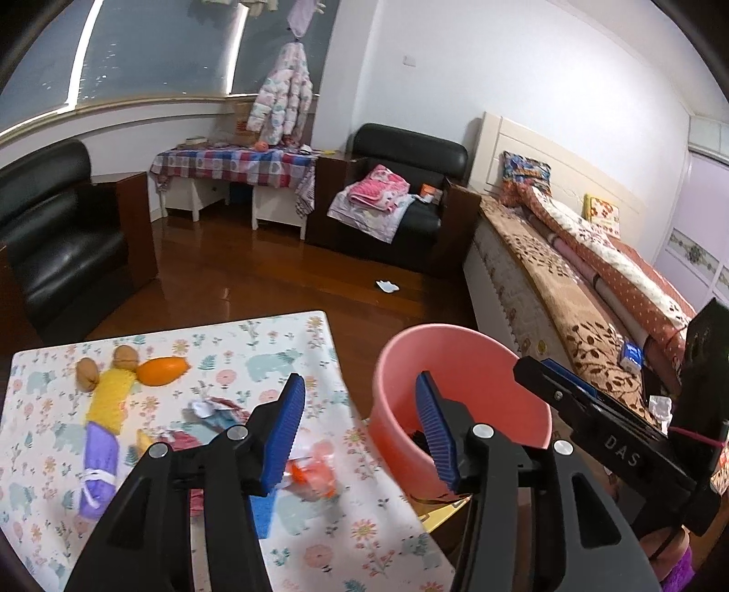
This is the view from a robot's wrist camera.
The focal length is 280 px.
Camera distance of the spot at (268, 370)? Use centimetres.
29.6 cm
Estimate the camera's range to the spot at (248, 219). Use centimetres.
181.4 cm
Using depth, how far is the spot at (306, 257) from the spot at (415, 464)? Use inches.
55.5 in
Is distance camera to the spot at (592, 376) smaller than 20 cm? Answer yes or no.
No
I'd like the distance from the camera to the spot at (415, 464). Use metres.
0.213 m
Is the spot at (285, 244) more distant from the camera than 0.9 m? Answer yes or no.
Yes
